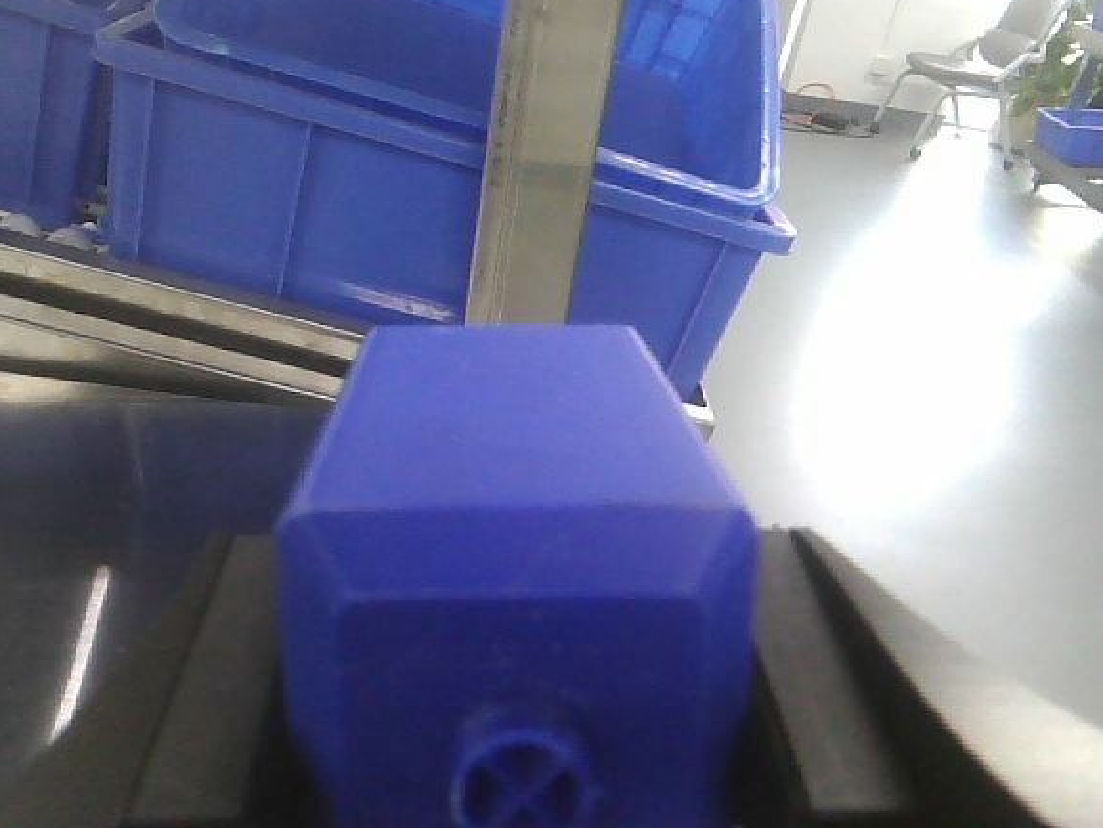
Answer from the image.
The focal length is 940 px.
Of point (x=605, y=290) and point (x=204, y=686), point (x=204, y=686) is higher.
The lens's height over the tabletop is 13.7 inches.
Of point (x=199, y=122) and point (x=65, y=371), point (x=199, y=122) is higher.
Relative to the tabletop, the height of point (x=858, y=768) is 11.5 inches.
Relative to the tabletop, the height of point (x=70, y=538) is 0.0 inches.
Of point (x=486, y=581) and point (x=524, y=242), point (x=486, y=581) is higher.
